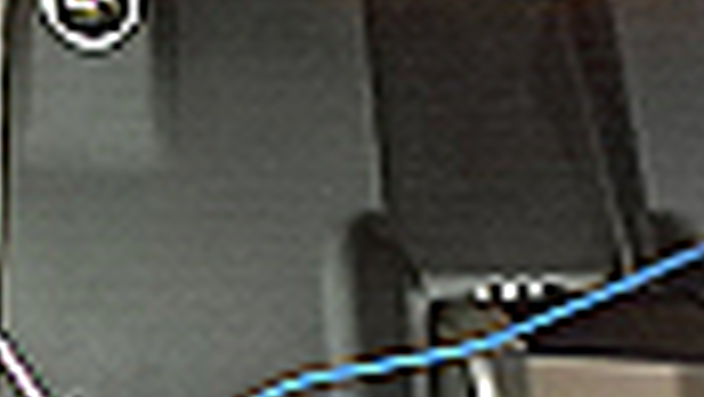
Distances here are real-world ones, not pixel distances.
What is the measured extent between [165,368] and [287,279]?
0.08 metres

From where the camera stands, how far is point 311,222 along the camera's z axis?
0.43 meters

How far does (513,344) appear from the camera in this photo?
0.41 metres

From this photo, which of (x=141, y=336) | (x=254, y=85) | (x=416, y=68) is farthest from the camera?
(x=416, y=68)

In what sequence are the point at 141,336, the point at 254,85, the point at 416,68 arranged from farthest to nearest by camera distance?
1. the point at 416,68
2. the point at 254,85
3. the point at 141,336

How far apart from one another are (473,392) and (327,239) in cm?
12.0

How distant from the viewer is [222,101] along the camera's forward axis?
439mm

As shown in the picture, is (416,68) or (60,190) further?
(416,68)

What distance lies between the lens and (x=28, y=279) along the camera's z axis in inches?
15.12

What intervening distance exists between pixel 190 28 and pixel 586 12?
11.59 inches

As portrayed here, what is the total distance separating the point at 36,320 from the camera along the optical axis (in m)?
0.38

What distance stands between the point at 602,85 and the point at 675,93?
5.3 cm

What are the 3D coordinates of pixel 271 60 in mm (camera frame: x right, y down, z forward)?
(-51, -84, 454)

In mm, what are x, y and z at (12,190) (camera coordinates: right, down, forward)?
(-188, -5, 395)

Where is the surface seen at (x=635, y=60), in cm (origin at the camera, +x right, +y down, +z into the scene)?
(20.0, -9.8, 54.6)

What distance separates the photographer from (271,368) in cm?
39.3

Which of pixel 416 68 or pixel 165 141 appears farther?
pixel 416 68

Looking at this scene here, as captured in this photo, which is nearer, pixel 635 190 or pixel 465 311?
pixel 465 311

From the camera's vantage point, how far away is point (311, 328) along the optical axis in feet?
1.33

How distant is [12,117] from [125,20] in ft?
0.28

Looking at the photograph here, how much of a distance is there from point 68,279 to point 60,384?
0.06 metres

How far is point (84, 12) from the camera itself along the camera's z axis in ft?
1.38

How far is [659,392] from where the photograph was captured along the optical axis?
0.29 metres
